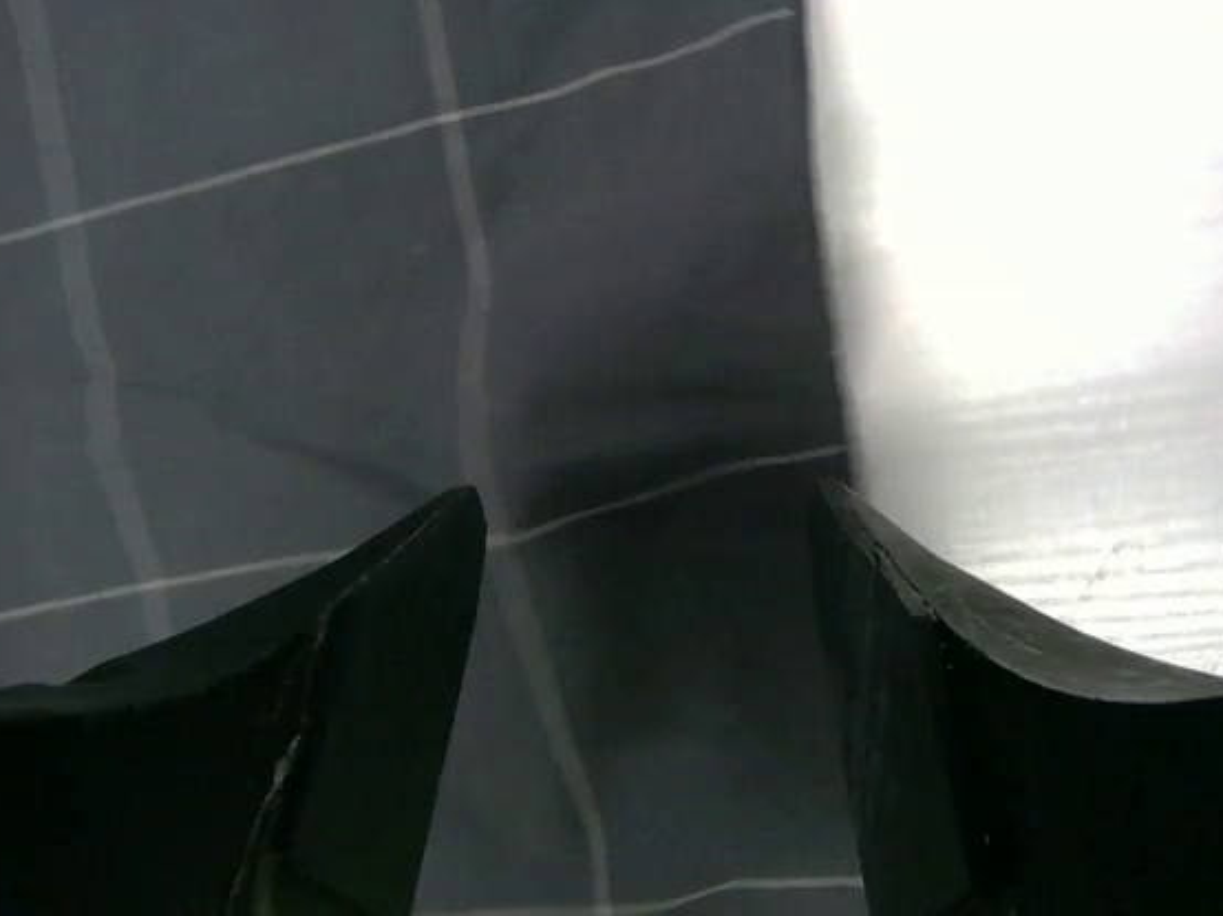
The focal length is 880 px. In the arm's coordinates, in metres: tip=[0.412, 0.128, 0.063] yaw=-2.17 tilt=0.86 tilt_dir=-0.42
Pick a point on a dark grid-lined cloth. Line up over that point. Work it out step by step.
Dark grid-lined cloth: pixel (389, 175)
Spot straight below the gripper: (678, 484)
Offset right in the picture: about -0.059 m
Offset up in the picture: about 0.064 m
Picture right, in the arm's axes = (cos(yaw), sin(yaw)) = (cos(-2.17), sin(-2.17)) = (-0.564, -0.826)
Picture up, in the arm's axes = (-sin(yaw), cos(yaw)) = (0.826, -0.564)
Move = offset right * picture right + offset up * picture up = -0.059 * (-0.564, -0.826) + 0.064 * (0.826, -0.564) = (0.086, 0.013) m
Target = tip + move = (0.412, 0.128) + (0.086, 0.013) = (0.498, 0.141) m
Distance to move = sqrt(0.086^2 + 0.013^2) = 0.087 m
Lined up before the move (within 0.02 m)? 0.087 >= 0.02, so no
